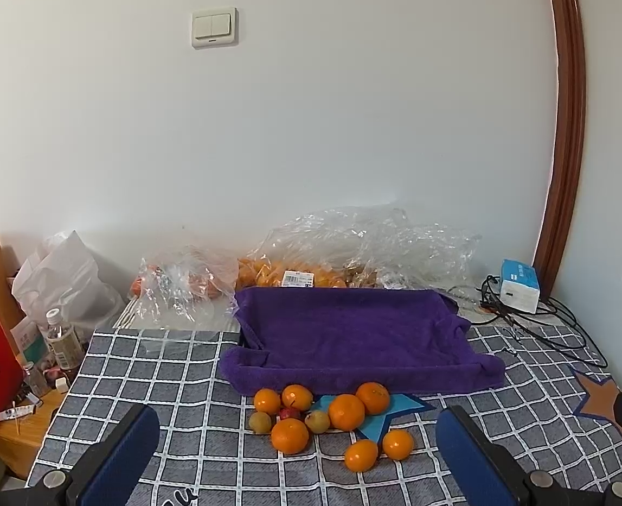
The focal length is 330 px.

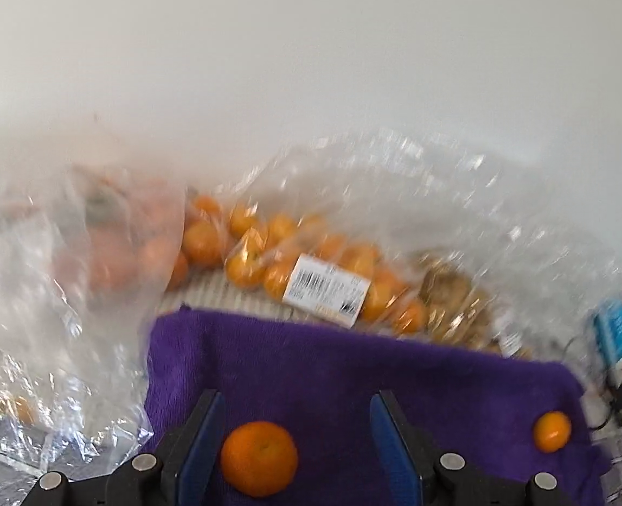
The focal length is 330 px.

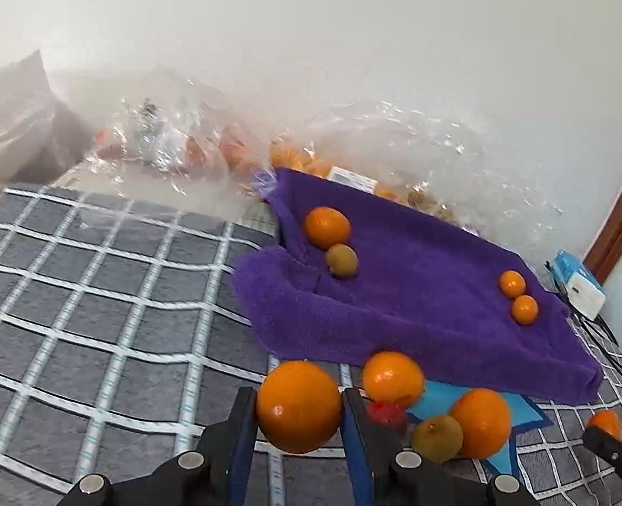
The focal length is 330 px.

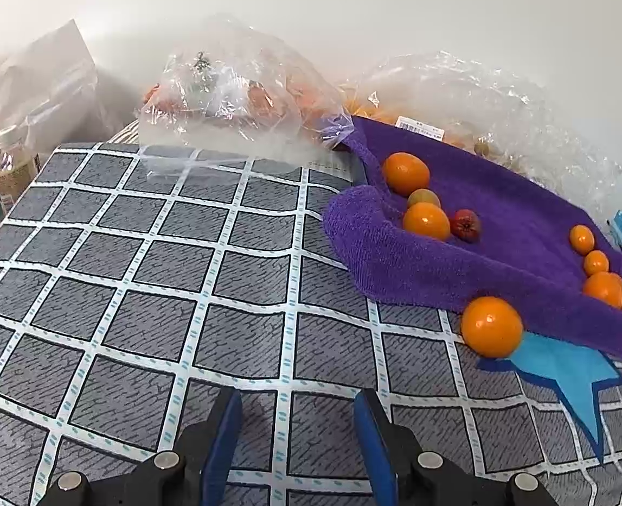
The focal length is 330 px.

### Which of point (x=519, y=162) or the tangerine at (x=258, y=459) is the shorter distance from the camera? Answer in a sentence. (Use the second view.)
Checking point (x=519, y=162) against the tangerine at (x=258, y=459), the one with less depth is the tangerine at (x=258, y=459).

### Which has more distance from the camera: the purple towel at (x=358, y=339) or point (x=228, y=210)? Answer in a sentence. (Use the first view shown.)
Between point (x=228, y=210) and the purple towel at (x=358, y=339), the one lying at greater depth is point (x=228, y=210).

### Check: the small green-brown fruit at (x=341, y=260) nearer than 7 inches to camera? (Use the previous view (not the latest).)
no

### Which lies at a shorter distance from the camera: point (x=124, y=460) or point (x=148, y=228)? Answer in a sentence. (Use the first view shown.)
The nearer to the camera, of point (x=124, y=460) and point (x=148, y=228), is point (x=124, y=460).

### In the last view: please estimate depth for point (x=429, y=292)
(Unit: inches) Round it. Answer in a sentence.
The depth of point (x=429, y=292) is 6 inches.

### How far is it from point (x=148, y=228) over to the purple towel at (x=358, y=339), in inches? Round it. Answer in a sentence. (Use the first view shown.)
The distance of point (x=148, y=228) from the purple towel at (x=358, y=339) is about 20 inches.

